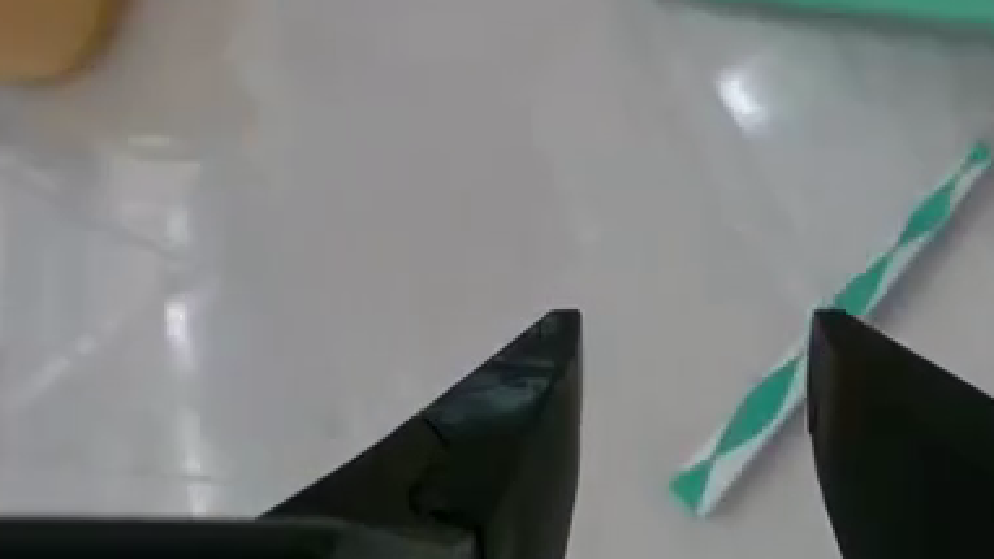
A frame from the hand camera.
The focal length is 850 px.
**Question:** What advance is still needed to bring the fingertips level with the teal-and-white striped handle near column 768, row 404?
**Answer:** 61 millimeters

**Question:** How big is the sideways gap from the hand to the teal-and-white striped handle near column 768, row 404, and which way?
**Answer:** 21 millimeters right

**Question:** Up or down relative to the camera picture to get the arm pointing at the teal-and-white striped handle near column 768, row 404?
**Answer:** down

